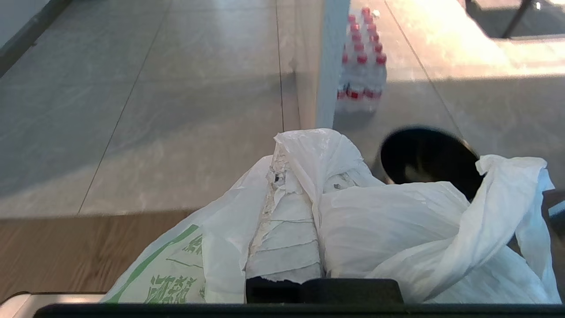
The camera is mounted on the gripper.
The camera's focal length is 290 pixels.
Can you tell how far the spot at pixel <508, 29> is from the camera? Answer in a sentence.

It's about 4.2 feet away.

Tell me which of the spot at pixel <74, 104> and the spot at pixel <200, 55> sits nearer to the lens. Answer in a sentence.

The spot at pixel <74, 104> is nearer.

Need depth of the spot at pixel <66, 32> from the camera. Answer in a sentence.

That's 4.7 feet.

Is it the case that the spot at pixel <540, 103> lies farther from the camera than the spot at pixel <172, 198>? Reply YES or NO.

YES.

How much distance separates the camera from the spot at pixel <228, 53>? Tell me briefly.

Estimated at 4.2 feet.

distance the spot at pixel <228, 53> and the spot at pixel <66, 32>
Tell me briefly.

2.8 feet or so.

Tell me the distance between the spot at pixel <540, 103> and the spot at pixel <74, 104>. Answer in a sentence.

The distance is about 5.8 feet.

